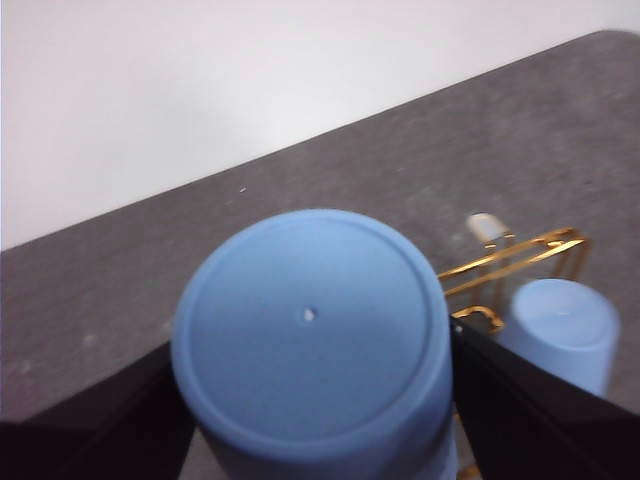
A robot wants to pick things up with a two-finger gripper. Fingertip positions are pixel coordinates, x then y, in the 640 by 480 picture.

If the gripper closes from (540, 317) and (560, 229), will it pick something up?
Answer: Yes

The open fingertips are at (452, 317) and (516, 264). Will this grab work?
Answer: No

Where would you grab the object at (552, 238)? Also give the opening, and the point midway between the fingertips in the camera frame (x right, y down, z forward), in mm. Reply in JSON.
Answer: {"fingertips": [[466, 256], [566, 305]], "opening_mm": 70, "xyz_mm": [126, 26, 308]}

